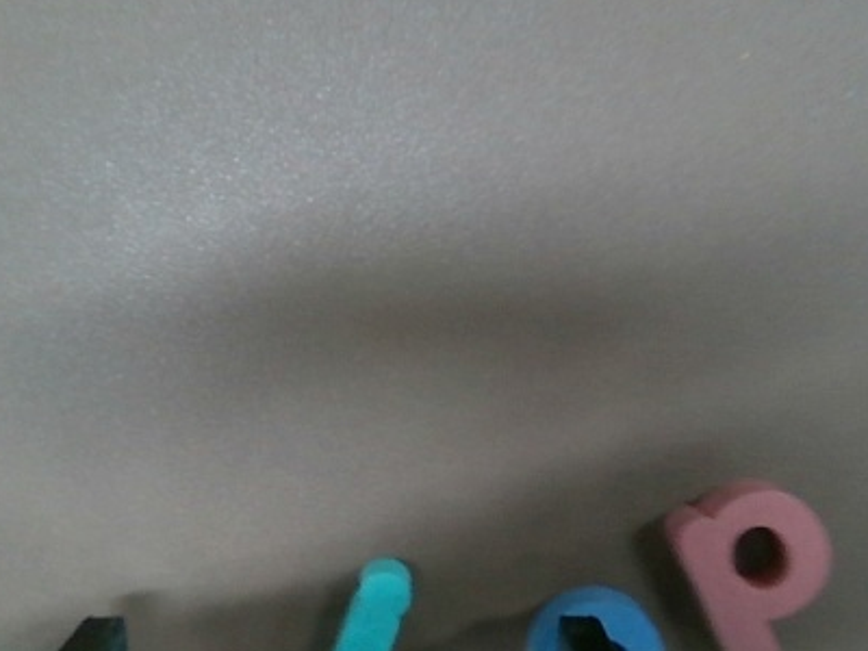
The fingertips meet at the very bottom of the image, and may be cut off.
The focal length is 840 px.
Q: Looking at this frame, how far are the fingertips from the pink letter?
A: 7.7 cm.
